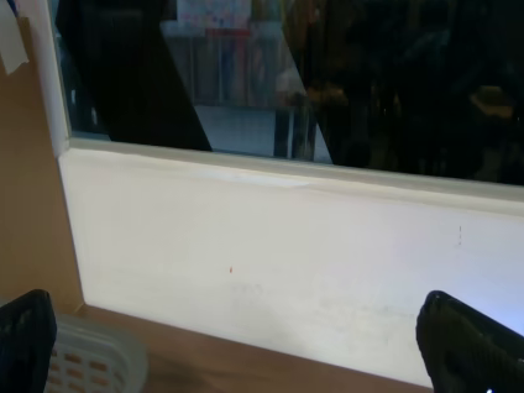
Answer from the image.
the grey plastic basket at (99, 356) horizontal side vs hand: Left.
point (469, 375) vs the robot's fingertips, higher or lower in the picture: Lower.
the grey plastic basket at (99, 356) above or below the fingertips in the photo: Below.
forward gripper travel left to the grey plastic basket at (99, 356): 24.5 cm.
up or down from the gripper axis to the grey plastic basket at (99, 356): Down.
